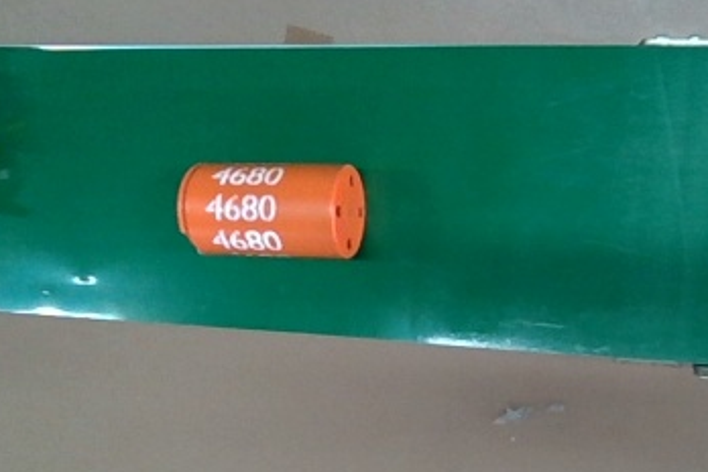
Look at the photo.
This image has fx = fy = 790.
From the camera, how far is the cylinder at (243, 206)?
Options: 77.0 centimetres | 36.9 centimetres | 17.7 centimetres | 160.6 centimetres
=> 36.9 centimetres
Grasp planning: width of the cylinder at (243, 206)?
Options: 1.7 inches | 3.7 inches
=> 1.7 inches
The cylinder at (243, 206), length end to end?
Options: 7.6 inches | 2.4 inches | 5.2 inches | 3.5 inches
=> 3.5 inches
